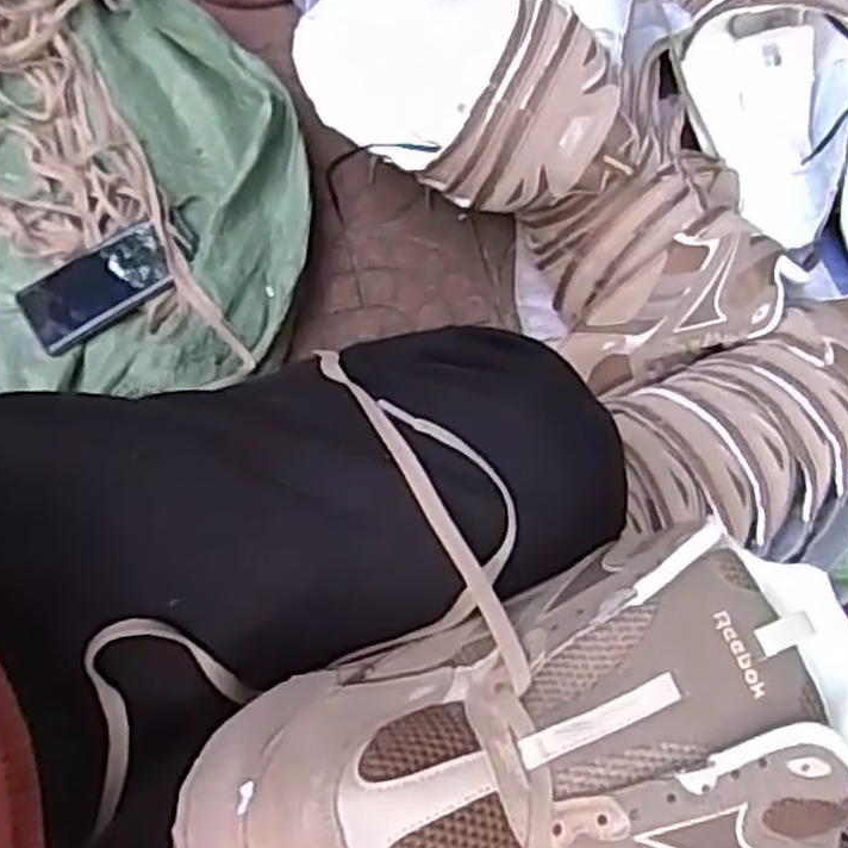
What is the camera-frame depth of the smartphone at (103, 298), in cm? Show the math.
Edge pixels: (30, 330), (165, 251)
Physical size parallel to the image plane ≈ 14.3 cm
Size in pixels = √((165 − 30)² + (330 − 251)²) = 156 px
Focal length ≈ 900 px
Distance from the camera = focal length × physical size ÷ size in pixels = 900 × 14.3 ÷ 156 = 82.5 cm
